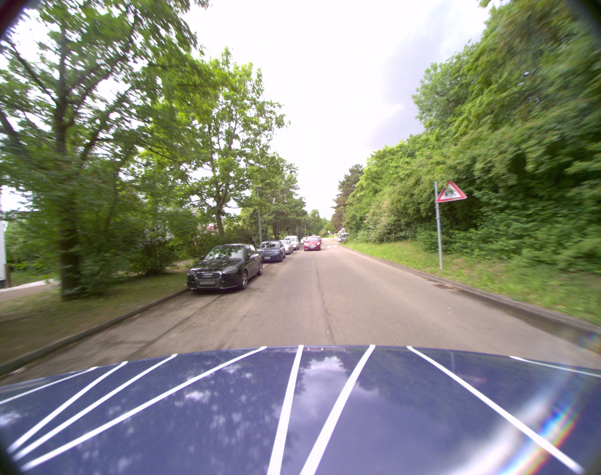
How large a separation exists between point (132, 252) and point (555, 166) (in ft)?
40.4

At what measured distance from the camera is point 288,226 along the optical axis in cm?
4025

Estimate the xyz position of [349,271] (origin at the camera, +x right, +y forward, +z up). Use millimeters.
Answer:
(2263, 10011, -1478)

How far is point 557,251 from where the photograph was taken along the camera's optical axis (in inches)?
186

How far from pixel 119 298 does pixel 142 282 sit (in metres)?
2.46

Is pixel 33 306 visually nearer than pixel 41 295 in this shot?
Yes

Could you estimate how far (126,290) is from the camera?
6684 mm

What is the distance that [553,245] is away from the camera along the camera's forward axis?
4810mm

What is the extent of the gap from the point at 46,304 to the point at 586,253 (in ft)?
40.5

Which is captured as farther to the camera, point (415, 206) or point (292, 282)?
point (415, 206)

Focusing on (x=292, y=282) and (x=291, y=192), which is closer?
(x=292, y=282)

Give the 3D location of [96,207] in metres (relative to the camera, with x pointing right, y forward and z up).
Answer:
(-4.76, 4.91, 0.74)

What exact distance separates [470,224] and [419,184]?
2.62 metres

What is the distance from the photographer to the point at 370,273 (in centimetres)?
923

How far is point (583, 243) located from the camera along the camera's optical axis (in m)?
4.47

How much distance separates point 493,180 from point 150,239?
10703 mm

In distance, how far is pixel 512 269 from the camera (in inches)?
223

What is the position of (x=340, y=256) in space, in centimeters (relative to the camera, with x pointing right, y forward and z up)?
(313, 1712, -132)

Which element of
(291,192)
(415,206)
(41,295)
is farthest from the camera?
(291,192)

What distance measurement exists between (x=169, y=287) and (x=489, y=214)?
1042 centimetres

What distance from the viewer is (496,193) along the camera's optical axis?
6.24 m

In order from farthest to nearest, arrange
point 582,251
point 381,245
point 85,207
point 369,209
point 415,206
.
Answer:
1. point 369,209
2. point 381,245
3. point 415,206
4. point 85,207
5. point 582,251

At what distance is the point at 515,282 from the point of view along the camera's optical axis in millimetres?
5004
